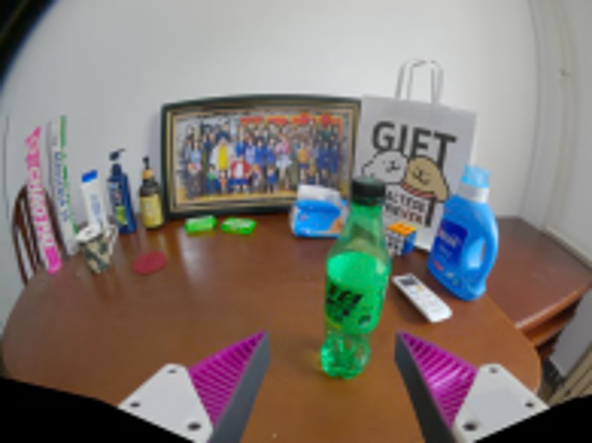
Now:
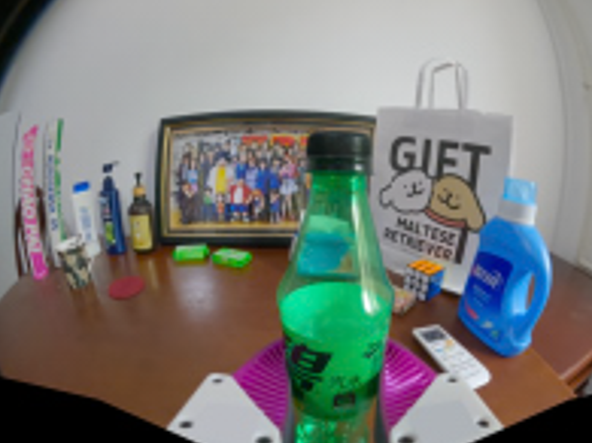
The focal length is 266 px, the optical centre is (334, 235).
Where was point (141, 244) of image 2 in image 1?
[152, 221]
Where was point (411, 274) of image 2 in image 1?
[390, 235]
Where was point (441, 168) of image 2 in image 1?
[415, 150]
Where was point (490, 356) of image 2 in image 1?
[452, 299]
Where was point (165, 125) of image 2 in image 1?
[167, 111]
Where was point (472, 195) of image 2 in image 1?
[439, 174]
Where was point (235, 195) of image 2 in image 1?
[236, 171]
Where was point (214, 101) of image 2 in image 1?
[211, 85]
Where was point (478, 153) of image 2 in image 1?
[445, 140]
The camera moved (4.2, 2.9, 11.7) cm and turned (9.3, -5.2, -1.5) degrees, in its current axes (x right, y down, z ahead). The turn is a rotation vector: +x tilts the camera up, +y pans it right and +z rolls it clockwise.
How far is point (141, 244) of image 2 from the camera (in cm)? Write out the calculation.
Match in image 1: (152, 221)
Lens distortion: too large to triangulate
Estimated depth ≈ 54.1 cm
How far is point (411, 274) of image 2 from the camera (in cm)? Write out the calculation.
Match in image 1: (390, 235)
Lens distortion: small
Without the rotation = (390, 235) rotated by (-9.3, 5.2, 1.5) degrees = (416, 281)
Parallax in y = 281 − 274 = 7 px, too small to triangulate
Estimated depth ≈ 46.9 cm
